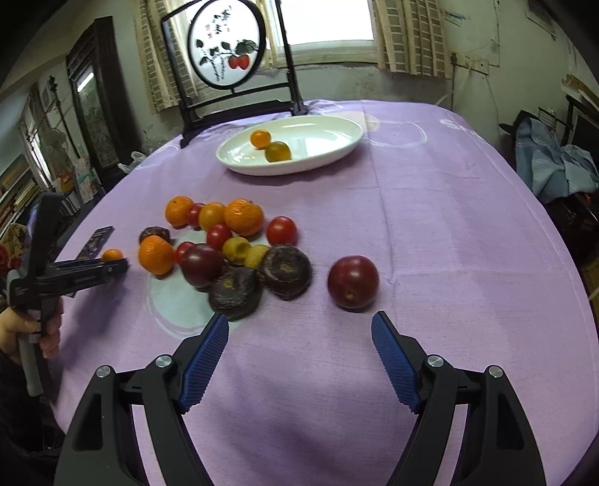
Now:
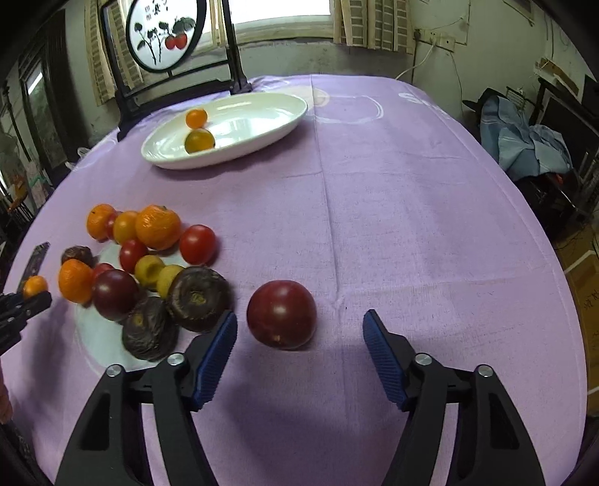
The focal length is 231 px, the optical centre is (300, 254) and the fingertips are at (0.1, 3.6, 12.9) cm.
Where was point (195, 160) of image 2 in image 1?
[270, 169]
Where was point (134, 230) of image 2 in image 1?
[222, 217]
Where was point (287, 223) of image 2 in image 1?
[352, 223]
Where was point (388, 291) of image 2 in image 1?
[429, 273]
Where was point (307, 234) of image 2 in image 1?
[368, 231]
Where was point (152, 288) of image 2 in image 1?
[238, 263]
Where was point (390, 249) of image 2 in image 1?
[431, 244]
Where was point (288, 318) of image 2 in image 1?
[360, 280]
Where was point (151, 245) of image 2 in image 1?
[238, 230]
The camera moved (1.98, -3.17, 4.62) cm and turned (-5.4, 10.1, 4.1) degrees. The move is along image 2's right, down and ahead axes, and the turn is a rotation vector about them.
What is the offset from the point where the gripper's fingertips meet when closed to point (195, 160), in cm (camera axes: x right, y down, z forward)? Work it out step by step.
Same point in image 1: (270, 169)
Lens distortion: too large to triangulate
Estimated depth ≈ 21.3 cm
Right of the camera ≈ -11.2 cm
Down from the camera ≈ -10.0 cm
Offset = (right, down, depth) − fingertips = (-11.2, -10.0, 21.3) − (0.1, 3.6, 12.9) = (-11.3, -13.6, 8.4) cm
If I closed now, would that point be between the fingertips? no
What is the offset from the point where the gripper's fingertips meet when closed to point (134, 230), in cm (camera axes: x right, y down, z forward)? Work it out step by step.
Same point in image 1: (222, 217)
Lens distortion: too large to triangulate
Estimated depth ≈ 16.6 cm
Right of the camera ≈ -14.8 cm
Down from the camera ≈ -2.2 cm
Offset = (right, down, depth) − fingertips = (-14.8, -2.2, 16.6) − (0.1, 3.6, 12.9) = (-14.9, -5.8, 3.7) cm
If I closed now, would that point be between the fingertips? no
